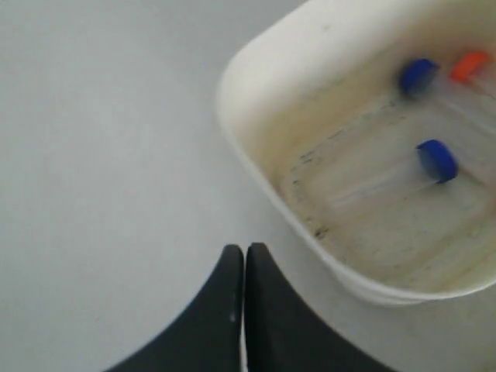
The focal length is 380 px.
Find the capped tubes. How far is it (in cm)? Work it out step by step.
Position in the image: (435, 160)
Endpoints: (332, 213), (451, 154)
Size in pixels = √((451 − 332)² + (213 − 154)²) = 133 px
Real size ≈ 10.5 cm
Depth = focal length × real size ÷ size in pixels = 380 × 10.5 ÷ 133 = 30.0 cm
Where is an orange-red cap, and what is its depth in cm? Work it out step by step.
Position in the image: (470, 65)
Endpoints: (461, 59), (477, 73)
Size in pixels = √((477 − 461)² + (73 − 59)²) = 21 px
Real size ≈ 1.8 cm
Depth = focal length × real size ÷ size in pixels = 380 × 1.8 ÷ 21 = 32.6 cm
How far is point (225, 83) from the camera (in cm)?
23.9
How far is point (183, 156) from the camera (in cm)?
38.1
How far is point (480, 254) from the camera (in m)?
0.281
